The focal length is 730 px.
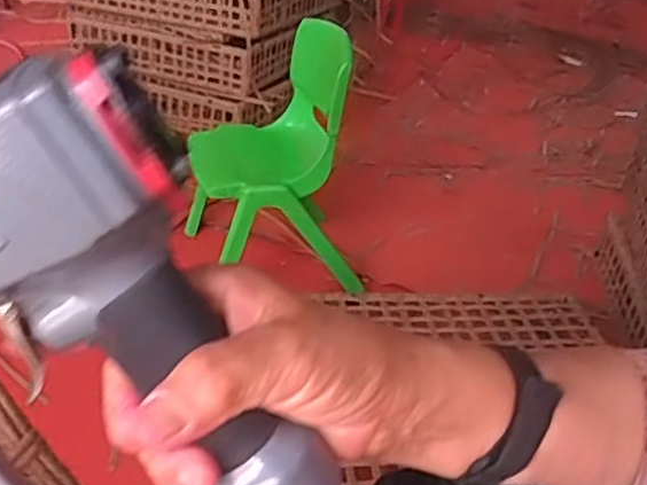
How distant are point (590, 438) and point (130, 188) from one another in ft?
0.823

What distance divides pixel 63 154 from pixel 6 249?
3.4cm

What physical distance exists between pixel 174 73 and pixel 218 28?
213 millimetres

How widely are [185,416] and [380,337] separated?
9.0 cm

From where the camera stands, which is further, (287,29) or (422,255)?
(287,29)

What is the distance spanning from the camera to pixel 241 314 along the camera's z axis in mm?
277

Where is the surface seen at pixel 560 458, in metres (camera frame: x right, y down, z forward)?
(0.113, 0.103, 0.348)

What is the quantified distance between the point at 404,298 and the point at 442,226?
0.711m

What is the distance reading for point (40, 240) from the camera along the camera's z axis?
0.217m

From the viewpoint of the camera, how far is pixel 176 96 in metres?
2.384

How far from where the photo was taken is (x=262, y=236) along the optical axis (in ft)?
6.217

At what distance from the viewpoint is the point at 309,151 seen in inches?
70.09

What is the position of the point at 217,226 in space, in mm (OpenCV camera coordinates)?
(-269, -41, 1850)

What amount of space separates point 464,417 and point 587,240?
70.27 inches

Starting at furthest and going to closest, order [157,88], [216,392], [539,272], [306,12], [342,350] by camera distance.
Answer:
[306,12] > [157,88] > [539,272] > [342,350] > [216,392]

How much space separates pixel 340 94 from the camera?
4.909 feet

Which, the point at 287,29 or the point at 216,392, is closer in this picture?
the point at 216,392

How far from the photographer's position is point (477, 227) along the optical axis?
215.6 cm

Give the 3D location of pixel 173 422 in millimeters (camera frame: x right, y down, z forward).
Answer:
(-49, 59, 237)

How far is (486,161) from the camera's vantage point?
2.470 meters

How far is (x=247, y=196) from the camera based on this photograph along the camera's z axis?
1.475 metres

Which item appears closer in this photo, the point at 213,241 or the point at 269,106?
the point at 213,241

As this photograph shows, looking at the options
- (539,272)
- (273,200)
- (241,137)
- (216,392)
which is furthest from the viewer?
(539,272)
